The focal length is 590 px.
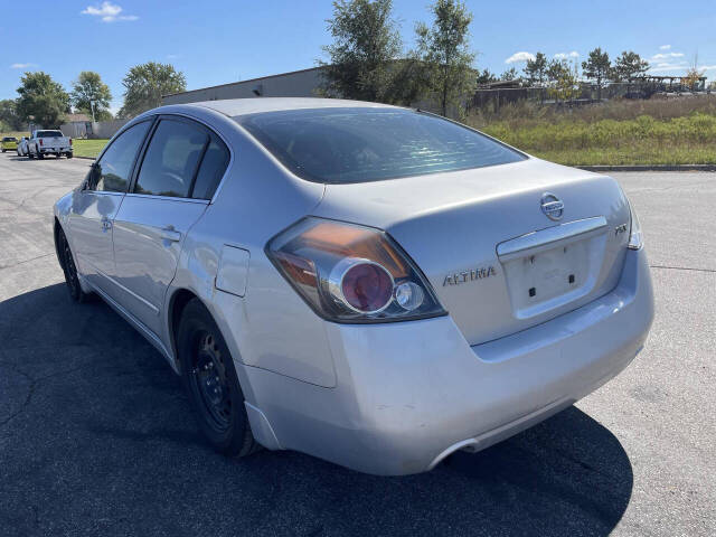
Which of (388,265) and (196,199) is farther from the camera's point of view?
(196,199)

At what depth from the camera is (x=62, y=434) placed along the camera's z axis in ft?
9.98

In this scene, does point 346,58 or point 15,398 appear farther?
point 346,58

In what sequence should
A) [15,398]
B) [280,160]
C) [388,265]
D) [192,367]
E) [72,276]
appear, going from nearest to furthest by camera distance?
[388,265] < [280,160] < [192,367] < [15,398] < [72,276]

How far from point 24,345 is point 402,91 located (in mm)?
28380

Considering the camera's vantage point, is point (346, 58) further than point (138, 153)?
Yes

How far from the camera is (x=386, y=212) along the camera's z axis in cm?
203

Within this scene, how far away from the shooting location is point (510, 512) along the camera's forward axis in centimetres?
228

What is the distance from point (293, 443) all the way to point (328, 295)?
65 cm

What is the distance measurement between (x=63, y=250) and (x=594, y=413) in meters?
4.64

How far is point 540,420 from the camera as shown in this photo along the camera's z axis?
7.30 ft

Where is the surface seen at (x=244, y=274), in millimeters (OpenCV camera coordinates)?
(-427, 23, 2225)

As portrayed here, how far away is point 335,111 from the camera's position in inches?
125

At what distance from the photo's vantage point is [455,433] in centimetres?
193

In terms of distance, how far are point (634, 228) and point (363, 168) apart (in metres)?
1.27

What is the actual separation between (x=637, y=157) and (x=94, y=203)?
50.6 feet

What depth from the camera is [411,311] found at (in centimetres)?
190

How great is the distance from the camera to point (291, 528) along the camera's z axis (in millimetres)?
2264

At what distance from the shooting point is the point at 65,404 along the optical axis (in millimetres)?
3375

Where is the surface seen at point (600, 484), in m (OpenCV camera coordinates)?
(1.00, 0.89, 2.44)

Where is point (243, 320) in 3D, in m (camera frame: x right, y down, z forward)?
(-0.44, 0.20, 2.24)

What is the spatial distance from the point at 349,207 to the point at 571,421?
1712mm

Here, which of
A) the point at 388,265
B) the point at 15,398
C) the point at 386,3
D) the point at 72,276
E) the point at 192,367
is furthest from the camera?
the point at 386,3
